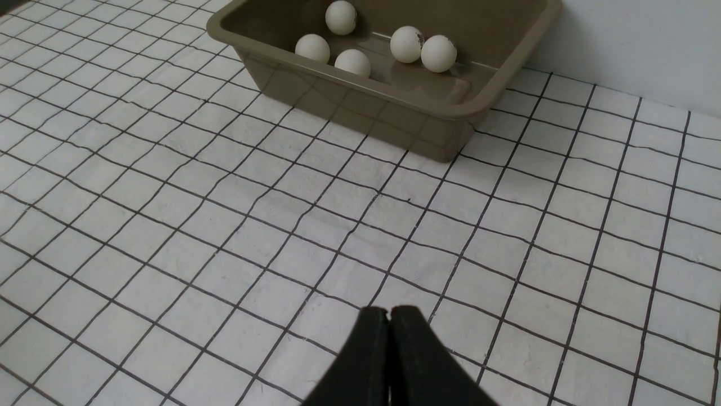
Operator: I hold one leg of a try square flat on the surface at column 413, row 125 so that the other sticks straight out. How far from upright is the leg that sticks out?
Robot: about 75 deg
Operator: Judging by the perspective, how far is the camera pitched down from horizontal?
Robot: about 48 deg
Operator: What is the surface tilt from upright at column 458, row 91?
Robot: about 89 deg
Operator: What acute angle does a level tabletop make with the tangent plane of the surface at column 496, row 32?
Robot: about 83 deg
